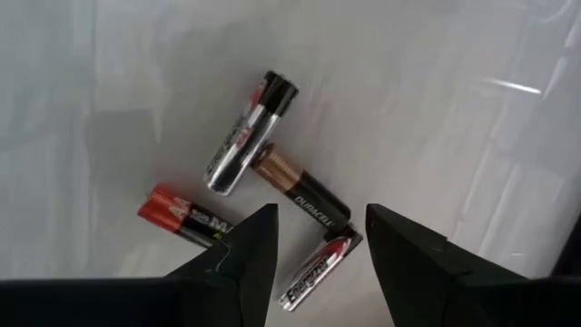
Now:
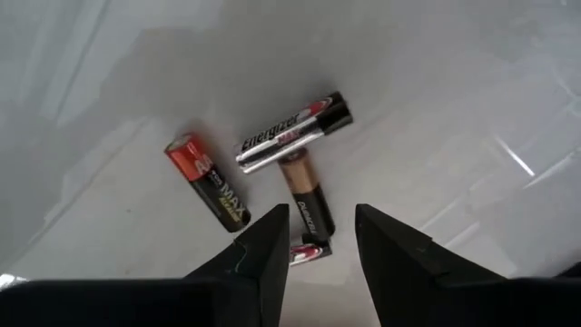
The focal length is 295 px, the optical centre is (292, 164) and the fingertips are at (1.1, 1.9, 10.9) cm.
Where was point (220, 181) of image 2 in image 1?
[206, 217]
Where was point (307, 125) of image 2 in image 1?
[258, 117]
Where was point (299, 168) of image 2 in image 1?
[273, 163]
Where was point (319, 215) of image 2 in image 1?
[326, 203]
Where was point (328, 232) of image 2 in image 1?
[345, 216]
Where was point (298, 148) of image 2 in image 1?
[263, 145]
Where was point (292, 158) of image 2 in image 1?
[262, 157]
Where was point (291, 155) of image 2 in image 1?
[260, 155]
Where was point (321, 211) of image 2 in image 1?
[326, 197]
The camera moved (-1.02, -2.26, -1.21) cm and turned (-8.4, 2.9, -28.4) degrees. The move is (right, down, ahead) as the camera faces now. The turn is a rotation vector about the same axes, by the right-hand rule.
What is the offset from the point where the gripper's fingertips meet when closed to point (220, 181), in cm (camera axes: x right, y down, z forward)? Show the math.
Same point in image 1: (206, 217)
Lens distortion: small
With the camera's turn undone = (206, 217) rotated by (8.4, -2.9, 28.4) degrees = (186, 124)
Disparity in y = 124 - 181 = -57 px
Pixels from centre = 124 - 164 = -40 px
Depth = (focal length * move down - pixels from centre * move ahead) / disparity = (295 * (-2.26) - (-40) * (-1.21)) / (-57) = (-666.7 - 48.4) / (-57) = -715.1 / (-57) = 12.5 cm
Right of the camera = (x - centre x) * depth / focal length = (220 - 292) * 12.5 / 295 = -3.1 cm
Down from the camera = (y - centre y) * depth / focal length = (181 - 164) * 12.5 / 295 = 0.7 cm
Offset = (right, down, depth) - fingertips = (-3.1, 0.7, 12.5) - (1.1, 1.9, 10.9) = (-4.2, -1.2, 1.6) cm
Between the fingers? no
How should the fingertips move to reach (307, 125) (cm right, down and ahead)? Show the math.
Same point in image 1: (258, 117)
Lens distortion: small
With the camera's turn undone = (258, 117) rotated by (8.4, -2.9, 28.4) degrees = (280, 58)
Disparity in y = 58 - 125 = -67 px
Pixels from centre = 58 - 164 = -106 px
Depth = (focal length * move down - pixels from centre * move ahead) / disparity = (295 * (-2.26) - (-106) * (-1.21)) / (-67) = (-666.7 - 128.26) / (-67) = -794.96 / (-67) = 11.9 cm
Right of the camera = (x - centre x) * depth / focal length = (307 - 292) * 11.9 / 295 = 0.6 cm
Down from the camera = (y - centre y) * depth / focal length = (125 - 164) * 11.9 / 295 = -1.6 cm
Offset = (right, down, depth) - fingertips = (0.6, -1.6, 11.9) - (1.1, 1.9, 10.9) = (-0.5, -3.5, 1.0) cm
Between the fingers? no
